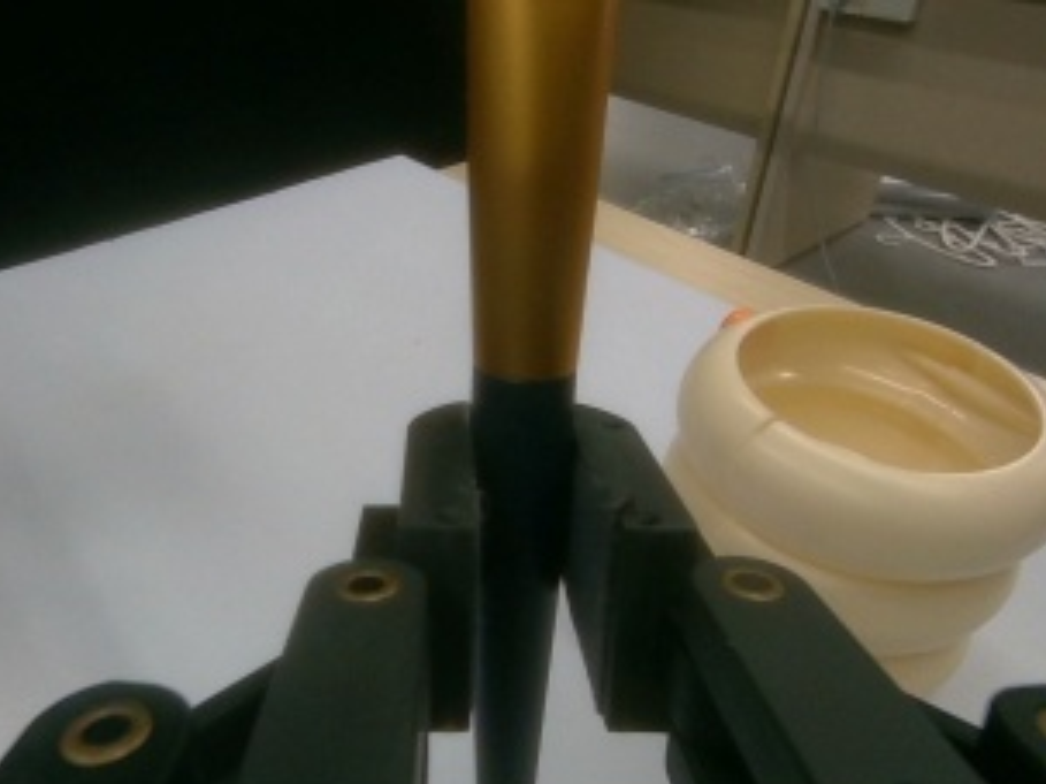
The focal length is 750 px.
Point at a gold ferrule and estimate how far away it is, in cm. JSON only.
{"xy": [540, 39], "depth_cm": 6.4}
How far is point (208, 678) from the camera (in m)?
0.25
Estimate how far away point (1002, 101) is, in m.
1.23
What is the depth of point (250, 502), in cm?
31.2
